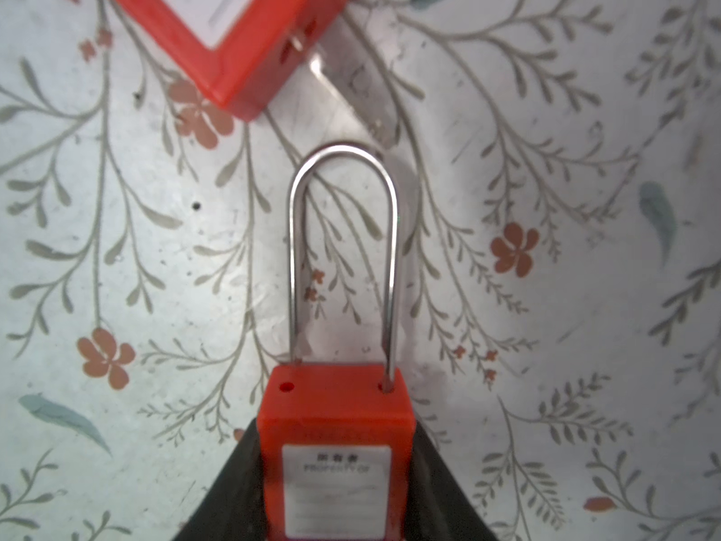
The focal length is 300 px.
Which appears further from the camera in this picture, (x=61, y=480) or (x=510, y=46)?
(x=61, y=480)

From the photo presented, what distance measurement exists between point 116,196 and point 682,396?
180 millimetres

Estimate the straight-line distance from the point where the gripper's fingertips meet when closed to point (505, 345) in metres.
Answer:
0.059

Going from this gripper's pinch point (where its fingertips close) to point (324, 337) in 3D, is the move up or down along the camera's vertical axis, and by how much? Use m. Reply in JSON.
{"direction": "up", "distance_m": 0.029}

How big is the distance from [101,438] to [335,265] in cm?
9.6

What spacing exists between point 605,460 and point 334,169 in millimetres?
132

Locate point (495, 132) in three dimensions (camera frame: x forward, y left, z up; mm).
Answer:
(78, -33, 32)

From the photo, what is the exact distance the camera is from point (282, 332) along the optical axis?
89mm

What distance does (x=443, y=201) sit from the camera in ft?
0.269

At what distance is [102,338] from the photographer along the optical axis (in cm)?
8.5

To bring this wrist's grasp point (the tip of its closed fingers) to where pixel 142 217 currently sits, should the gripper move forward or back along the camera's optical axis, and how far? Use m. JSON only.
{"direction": "back", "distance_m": 0.020}

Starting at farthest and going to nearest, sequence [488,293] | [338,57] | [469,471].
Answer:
1. [469,471]
2. [488,293]
3. [338,57]

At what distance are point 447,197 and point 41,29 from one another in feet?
0.335

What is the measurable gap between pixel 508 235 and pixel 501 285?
1.4 cm

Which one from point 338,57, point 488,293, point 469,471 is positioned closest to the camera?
point 338,57

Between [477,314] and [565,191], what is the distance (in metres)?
0.038

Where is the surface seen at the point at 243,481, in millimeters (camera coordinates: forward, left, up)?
(68, 27, -45)

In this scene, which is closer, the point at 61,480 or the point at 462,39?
the point at 462,39

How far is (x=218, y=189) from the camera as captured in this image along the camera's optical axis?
0.075 meters

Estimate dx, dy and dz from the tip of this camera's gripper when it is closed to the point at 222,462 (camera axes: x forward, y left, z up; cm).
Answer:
(0.7, 3.9, -1.4)

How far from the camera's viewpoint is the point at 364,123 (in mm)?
74

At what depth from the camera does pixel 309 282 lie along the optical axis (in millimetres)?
85

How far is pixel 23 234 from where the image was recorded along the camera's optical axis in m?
0.074

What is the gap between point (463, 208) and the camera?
0.083 metres

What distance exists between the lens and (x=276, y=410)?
0.073m

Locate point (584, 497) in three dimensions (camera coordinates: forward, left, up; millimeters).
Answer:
(120, -81, -77)
